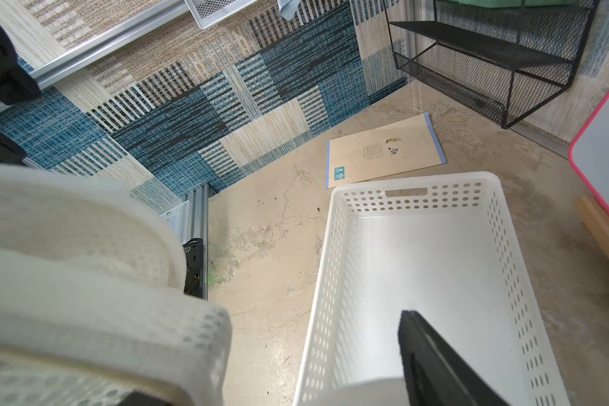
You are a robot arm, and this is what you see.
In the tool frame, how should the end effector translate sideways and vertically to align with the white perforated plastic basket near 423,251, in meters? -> Right by 0.179 meters, down by 0.182 meters
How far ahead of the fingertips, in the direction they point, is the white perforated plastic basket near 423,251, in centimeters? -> 26.0 centimeters
